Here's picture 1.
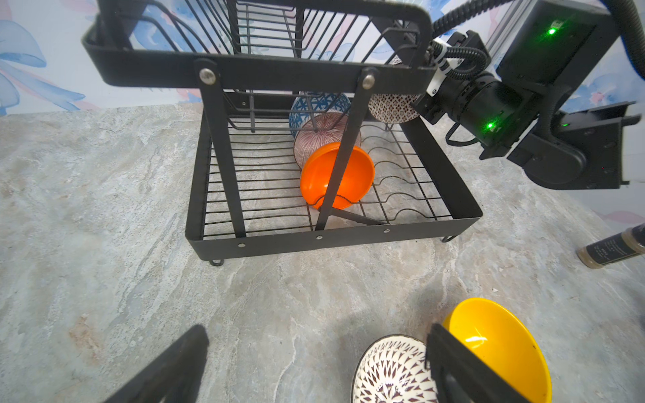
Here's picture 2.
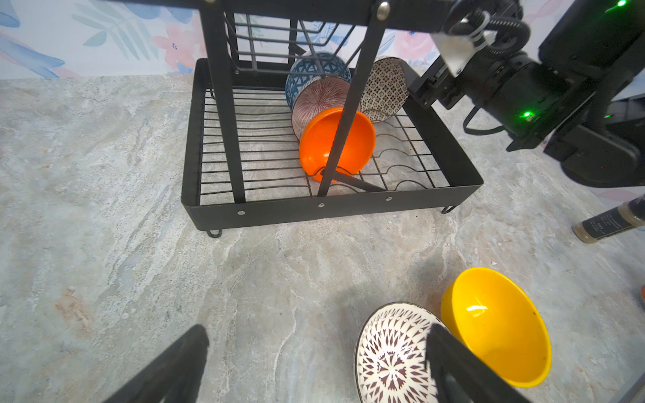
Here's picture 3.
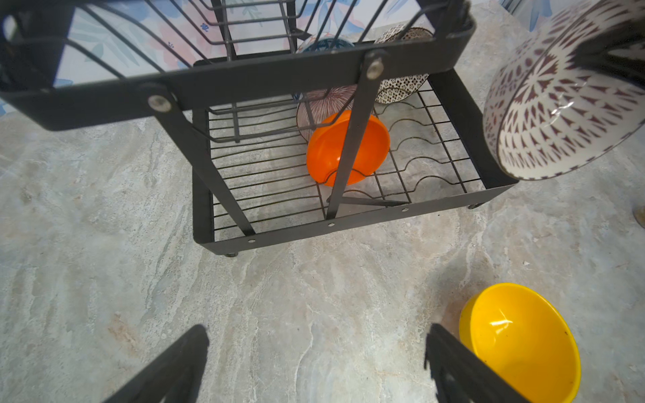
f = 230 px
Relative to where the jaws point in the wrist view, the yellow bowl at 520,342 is 16.7 cm down.
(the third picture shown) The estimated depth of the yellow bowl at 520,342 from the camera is 26.8 cm.
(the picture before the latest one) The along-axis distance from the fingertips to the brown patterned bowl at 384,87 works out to 41.2 cm.
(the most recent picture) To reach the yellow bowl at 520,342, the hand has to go right.
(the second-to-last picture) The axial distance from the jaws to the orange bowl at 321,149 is 27.8 cm.
